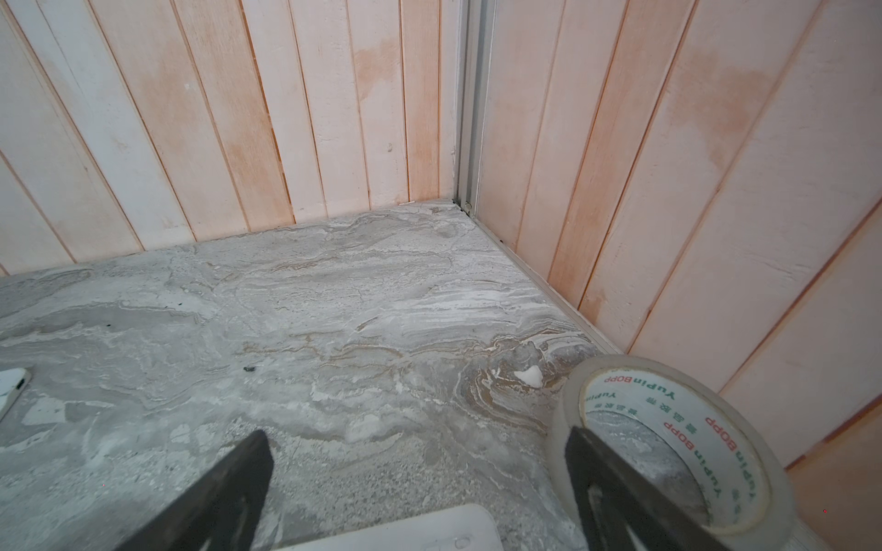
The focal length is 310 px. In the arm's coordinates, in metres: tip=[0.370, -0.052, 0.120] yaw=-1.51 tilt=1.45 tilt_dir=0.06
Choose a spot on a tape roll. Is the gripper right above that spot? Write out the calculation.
Tape roll: pixel (635, 381)
Where the gripper would land: below the image
Offset right in the image ≈ 0.136 m
Offset up in the image ≈ 0.083 m
Image right, in the arm's axes = (cos(yaw), sin(yaw)) = (cos(-1.51), sin(-1.51)) = (0.061, -0.998)
Image up, in the arm's axes = (-sin(yaw), cos(yaw)) = (0.998, 0.061)
Move = offset right · image right + offset up · image up = 0.136 · (0.061, -0.998) + 0.083 · (0.998, 0.061) = (0.091, -0.131) m
New position = tip + move = (0.370, -0.052) + (0.091, -0.131) = (0.461, -0.183) m
Distance to move = √(0.091² + (-0.131)²) = 0.160 m
Lined up (within 0.02 m)? 0.160 ≥ 0.02, so no
